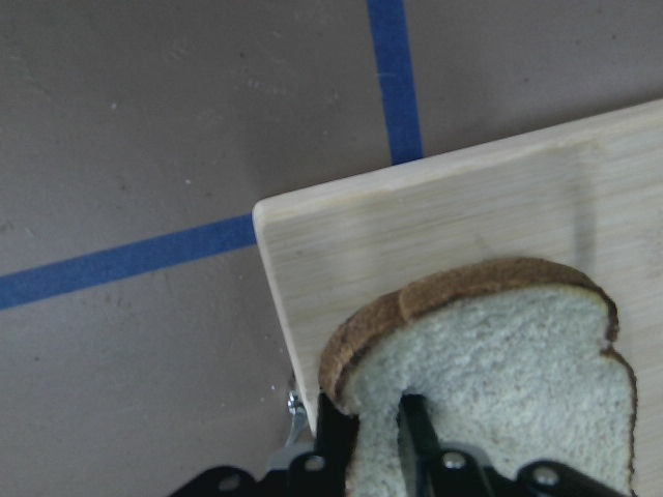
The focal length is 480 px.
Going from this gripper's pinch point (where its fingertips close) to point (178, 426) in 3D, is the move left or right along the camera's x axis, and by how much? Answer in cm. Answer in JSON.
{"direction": "left", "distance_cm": 6.5}

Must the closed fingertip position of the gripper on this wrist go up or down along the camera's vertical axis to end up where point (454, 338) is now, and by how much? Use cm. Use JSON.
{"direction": "up", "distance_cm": 3.2}

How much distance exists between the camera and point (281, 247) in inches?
5.21

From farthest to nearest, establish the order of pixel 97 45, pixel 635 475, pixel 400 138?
1. pixel 635 475
2. pixel 400 138
3. pixel 97 45

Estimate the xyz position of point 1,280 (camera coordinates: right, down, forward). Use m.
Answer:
(-0.095, 0.009, 0.136)

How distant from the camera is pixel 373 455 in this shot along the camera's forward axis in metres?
0.146

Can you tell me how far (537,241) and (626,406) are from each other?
0.064 m

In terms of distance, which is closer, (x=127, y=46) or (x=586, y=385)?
(x=127, y=46)

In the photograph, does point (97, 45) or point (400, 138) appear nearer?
point (97, 45)

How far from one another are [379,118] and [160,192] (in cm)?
6.5

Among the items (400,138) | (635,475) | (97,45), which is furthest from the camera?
(635,475)

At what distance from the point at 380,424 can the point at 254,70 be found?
10.6 cm

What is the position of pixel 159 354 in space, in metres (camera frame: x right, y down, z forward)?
(-0.055, 0.034, 0.153)

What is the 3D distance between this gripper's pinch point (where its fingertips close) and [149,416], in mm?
73

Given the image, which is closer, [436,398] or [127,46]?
[127,46]

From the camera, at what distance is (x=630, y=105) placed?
0.148 m

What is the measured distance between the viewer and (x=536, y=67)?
0.139 meters

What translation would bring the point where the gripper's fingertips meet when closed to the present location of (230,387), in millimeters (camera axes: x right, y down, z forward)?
(-46, -11, 2)

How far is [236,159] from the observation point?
0.135 m

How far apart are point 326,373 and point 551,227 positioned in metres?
0.080

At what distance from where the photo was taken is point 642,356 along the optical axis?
0.553 ft

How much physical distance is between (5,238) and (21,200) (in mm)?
12

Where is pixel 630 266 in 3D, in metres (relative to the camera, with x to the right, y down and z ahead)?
(0.095, 0.006, 0.153)

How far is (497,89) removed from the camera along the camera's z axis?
0.457 feet

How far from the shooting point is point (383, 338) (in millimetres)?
132

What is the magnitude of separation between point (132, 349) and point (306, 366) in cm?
5.5

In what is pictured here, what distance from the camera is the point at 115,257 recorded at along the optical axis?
0.457ft
